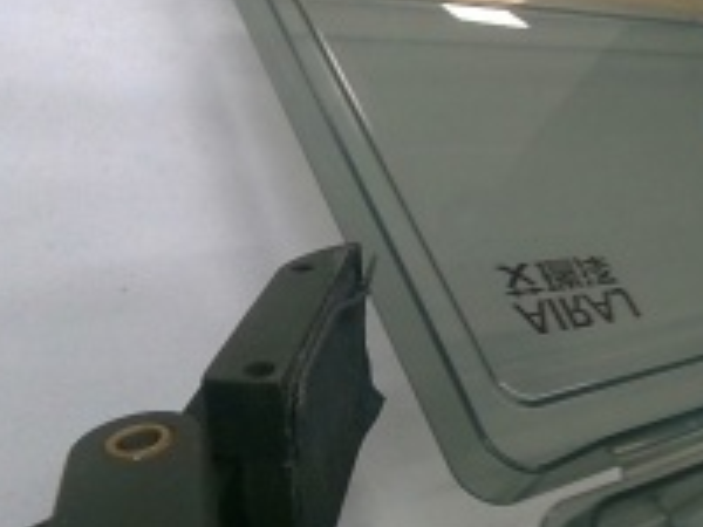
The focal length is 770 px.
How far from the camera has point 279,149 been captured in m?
0.161

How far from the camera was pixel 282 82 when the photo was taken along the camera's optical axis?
0.159 m

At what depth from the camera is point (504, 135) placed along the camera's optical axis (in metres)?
0.181

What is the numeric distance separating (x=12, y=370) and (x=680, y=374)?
118mm

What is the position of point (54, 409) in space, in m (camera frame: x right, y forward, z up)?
(-0.043, 0.119, -0.021)

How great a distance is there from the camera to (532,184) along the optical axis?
0.570ft

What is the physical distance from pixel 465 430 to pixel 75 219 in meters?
0.077

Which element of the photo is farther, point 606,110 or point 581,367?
point 606,110

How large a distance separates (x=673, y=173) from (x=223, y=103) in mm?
117

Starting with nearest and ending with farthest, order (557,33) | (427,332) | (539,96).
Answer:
(427,332) → (539,96) → (557,33)

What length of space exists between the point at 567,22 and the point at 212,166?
0.412 feet

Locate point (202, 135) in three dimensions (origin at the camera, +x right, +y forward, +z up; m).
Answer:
(-0.028, 0.158, 0.025)

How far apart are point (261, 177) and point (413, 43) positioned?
6.1 centimetres

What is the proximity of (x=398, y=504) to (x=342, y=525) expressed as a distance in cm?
1.0

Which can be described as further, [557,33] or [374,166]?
[557,33]

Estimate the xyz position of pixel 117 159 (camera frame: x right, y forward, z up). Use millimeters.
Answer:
(-41, 148, 19)

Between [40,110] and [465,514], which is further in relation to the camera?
[40,110]

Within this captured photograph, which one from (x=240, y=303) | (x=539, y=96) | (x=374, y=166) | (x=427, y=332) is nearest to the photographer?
(x=427, y=332)

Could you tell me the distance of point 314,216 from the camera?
0.504 ft

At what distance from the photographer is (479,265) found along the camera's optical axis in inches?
5.91

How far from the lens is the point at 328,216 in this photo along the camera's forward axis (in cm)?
15.5

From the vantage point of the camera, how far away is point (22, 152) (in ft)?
0.468

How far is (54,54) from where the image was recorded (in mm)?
158
